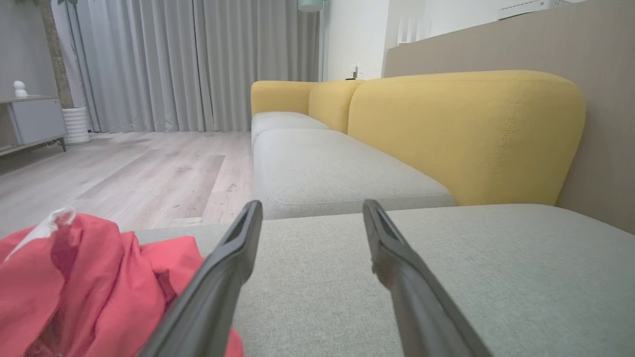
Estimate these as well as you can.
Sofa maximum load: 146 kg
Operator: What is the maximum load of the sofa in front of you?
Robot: 146 kg
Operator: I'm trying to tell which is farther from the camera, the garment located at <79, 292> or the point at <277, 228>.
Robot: The point at <277, 228>
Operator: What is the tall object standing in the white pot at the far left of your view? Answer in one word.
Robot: Plant
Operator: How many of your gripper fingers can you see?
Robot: Two fingers
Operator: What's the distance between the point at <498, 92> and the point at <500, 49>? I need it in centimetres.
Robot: 45.9 centimetres
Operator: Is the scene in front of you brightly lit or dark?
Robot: The scene is brightly and evenly lit.
